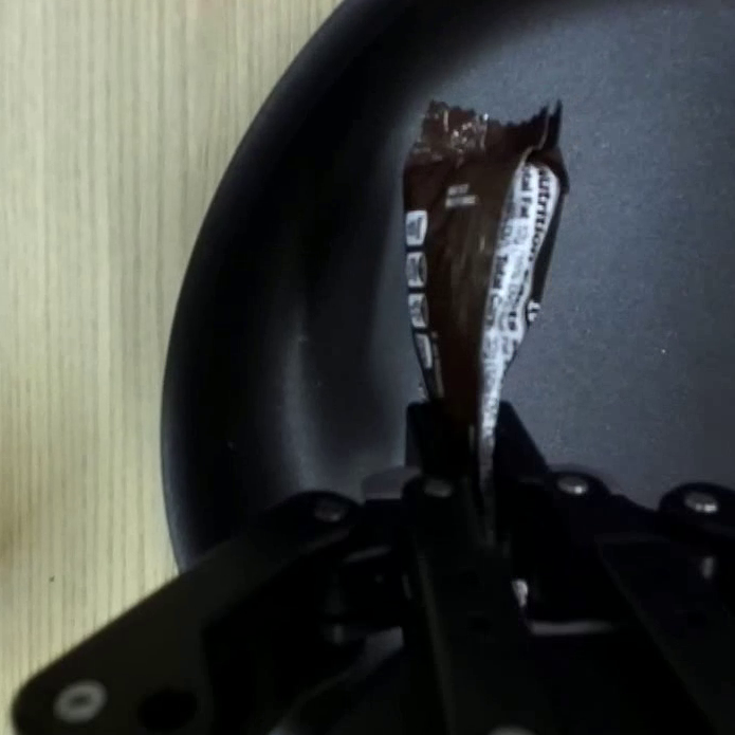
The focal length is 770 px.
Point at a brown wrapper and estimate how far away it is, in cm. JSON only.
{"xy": [487, 181], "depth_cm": 14.1}
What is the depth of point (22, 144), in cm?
21.2
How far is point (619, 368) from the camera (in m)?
0.238
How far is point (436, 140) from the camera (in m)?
0.155
